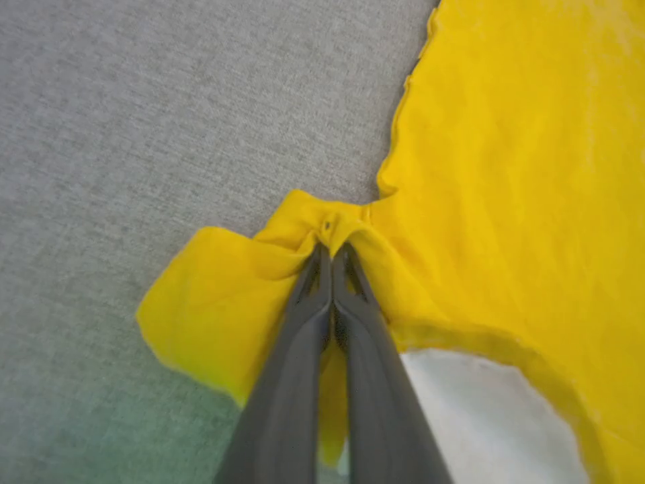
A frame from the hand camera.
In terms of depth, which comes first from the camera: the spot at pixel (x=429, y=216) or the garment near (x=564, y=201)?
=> It looks like the spot at pixel (x=429, y=216) is nearer.
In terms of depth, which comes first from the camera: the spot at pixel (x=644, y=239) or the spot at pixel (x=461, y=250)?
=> It looks like the spot at pixel (x=461, y=250) is nearer.
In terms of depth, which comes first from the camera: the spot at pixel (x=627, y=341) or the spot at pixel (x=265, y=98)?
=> It looks like the spot at pixel (x=265, y=98) is nearer.
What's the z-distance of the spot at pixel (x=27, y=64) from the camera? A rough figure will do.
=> 9 cm.
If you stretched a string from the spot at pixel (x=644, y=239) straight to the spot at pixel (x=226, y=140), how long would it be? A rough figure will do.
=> Around 19 cm.
